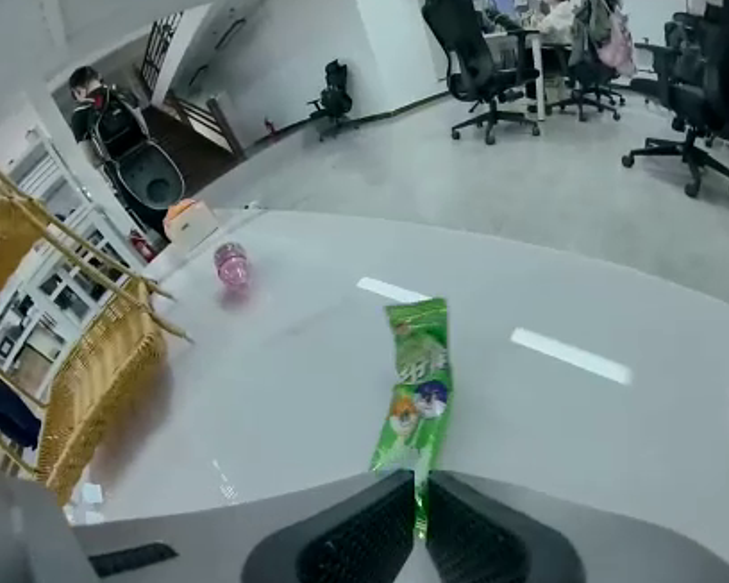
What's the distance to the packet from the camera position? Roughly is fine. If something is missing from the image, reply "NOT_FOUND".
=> Roughly 5 inches.
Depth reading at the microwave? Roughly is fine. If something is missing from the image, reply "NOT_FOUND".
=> NOT_FOUND
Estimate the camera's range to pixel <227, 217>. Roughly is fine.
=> Roughly 23 inches.
